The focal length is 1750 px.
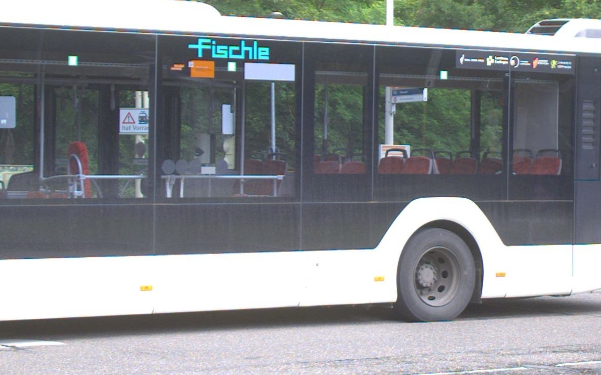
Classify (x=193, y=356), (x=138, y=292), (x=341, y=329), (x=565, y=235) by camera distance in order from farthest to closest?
(x=565, y=235) → (x=341, y=329) → (x=138, y=292) → (x=193, y=356)

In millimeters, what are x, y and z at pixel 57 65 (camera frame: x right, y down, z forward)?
(-2092, -1041, 15071)

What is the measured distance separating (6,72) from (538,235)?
552 centimetres

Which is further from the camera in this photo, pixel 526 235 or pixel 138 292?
pixel 526 235

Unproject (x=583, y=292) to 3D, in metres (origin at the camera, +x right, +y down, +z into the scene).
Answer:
(2.91, 1.07, 17.96)

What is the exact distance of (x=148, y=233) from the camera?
50.2 ft

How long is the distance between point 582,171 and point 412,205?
88.3 inches

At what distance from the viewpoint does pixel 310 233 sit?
637 inches

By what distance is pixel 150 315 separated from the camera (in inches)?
605

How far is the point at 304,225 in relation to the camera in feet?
53.2

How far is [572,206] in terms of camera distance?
704 inches

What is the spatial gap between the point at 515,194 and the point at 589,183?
1.07 metres

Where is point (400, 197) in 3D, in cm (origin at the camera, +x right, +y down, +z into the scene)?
(96, 10, 1666)

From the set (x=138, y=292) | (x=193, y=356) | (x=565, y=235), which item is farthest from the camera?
(x=565, y=235)

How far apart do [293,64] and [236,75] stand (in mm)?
563

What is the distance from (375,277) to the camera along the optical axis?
16.6 metres

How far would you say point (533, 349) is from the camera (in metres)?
14.9

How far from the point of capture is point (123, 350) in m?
14.5

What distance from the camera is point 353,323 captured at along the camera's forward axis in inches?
676

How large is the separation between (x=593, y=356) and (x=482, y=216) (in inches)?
121

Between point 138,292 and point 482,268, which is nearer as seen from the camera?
point 138,292

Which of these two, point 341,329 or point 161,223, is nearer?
point 161,223

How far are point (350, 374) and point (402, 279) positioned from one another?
361 centimetres
